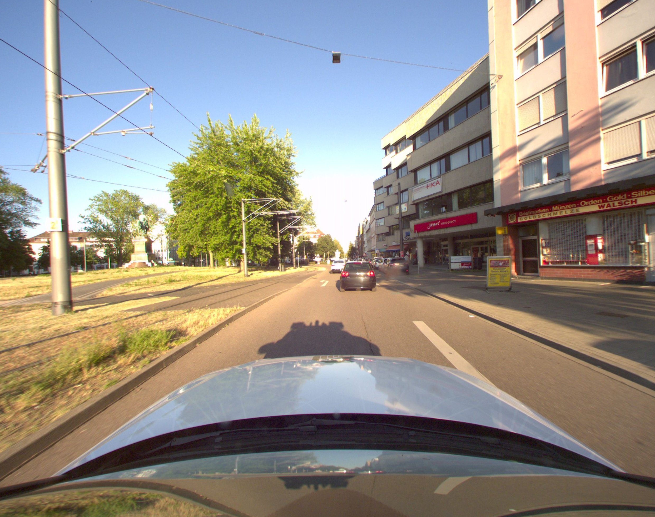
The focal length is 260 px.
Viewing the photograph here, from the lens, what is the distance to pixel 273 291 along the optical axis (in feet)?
41.9

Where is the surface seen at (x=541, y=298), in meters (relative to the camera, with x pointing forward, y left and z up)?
(8.26, -6.97, -1.30)

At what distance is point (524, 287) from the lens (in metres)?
10.9

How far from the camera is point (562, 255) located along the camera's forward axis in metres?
12.2

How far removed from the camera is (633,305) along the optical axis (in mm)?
6712

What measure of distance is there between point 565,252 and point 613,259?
1677 mm

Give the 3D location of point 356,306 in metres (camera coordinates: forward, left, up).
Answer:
(8.35, -0.93, -1.55)

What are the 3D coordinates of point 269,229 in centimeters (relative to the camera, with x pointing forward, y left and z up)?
(3138, 709, 345)

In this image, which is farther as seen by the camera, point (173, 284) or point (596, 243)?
point (173, 284)

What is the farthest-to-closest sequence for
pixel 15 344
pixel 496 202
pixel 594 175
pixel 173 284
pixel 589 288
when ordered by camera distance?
pixel 173 284 > pixel 496 202 > pixel 594 175 > pixel 589 288 > pixel 15 344

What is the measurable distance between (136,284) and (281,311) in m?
15.3

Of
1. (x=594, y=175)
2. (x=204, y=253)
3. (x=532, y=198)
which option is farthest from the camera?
(x=204, y=253)

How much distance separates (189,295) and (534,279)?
17.1 meters

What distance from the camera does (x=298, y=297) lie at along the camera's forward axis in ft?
35.6

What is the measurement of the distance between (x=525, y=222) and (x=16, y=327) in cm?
1989

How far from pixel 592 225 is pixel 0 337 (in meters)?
19.6

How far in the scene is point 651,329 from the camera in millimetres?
4773

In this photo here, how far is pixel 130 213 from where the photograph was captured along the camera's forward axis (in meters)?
73.3

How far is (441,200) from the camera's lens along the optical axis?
30.0m

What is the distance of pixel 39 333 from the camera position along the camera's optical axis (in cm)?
603

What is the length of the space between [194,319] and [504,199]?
16154 millimetres

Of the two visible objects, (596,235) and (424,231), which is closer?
(596,235)

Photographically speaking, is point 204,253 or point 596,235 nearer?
point 596,235
